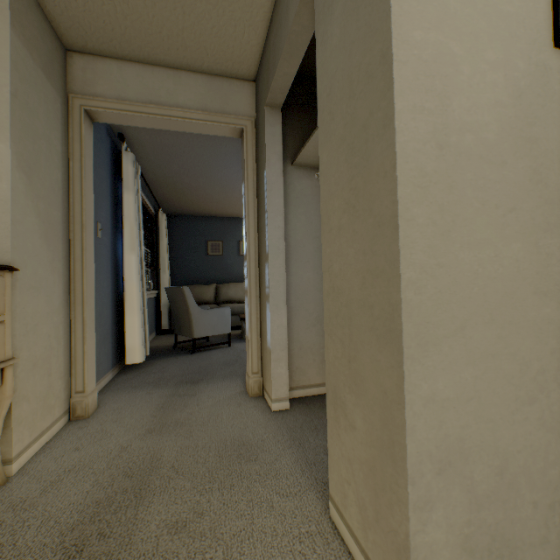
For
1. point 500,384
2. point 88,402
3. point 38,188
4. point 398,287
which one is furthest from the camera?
point 88,402

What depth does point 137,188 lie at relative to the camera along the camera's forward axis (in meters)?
3.15

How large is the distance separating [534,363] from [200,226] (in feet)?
20.9

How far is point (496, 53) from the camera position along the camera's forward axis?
2.41 ft

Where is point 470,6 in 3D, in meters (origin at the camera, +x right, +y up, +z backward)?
(0.49, 0.70, -0.72)

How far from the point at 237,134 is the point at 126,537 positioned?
8.12 ft

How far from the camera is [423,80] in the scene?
671 millimetres

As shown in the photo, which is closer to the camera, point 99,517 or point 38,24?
point 99,517

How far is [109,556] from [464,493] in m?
1.08

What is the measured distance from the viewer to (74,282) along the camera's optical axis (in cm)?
188

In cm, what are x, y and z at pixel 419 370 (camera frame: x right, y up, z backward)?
(32, -21, -65)

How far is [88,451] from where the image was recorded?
1.49 m

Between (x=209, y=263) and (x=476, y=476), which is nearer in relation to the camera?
(x=476, y=476)

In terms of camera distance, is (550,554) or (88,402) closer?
(550,554)

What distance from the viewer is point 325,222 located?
3.34 feet

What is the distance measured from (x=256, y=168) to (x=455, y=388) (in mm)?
2050

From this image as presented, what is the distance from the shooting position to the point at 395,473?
671mm

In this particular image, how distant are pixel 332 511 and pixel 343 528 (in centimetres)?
9

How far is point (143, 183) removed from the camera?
14.3ft

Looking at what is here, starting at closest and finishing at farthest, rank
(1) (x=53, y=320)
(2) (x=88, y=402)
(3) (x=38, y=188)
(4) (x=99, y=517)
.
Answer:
1. (4) (x=99, y=517)
2. (3) (x=38, y=188)
3. (1) (x=53, y=320)
4. (2) (x=88, y=402)

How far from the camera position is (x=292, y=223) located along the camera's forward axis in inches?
85.1

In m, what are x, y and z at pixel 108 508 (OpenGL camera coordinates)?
(-0.67, -0.89, -1.09)

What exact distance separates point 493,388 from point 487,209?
0.45 metres
